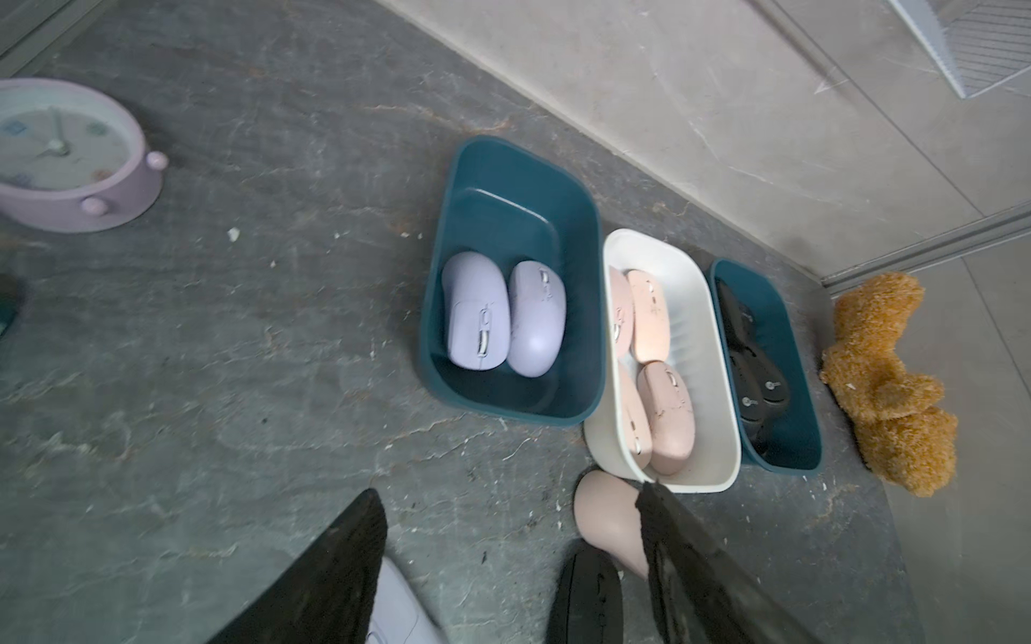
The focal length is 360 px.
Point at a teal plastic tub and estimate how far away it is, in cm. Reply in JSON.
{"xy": [517, 211], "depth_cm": 41.4}
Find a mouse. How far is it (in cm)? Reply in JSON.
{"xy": [478, 320], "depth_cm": 31.0}
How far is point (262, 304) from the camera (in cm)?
27.3
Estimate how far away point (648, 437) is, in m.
0.368
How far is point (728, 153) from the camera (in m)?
0.579
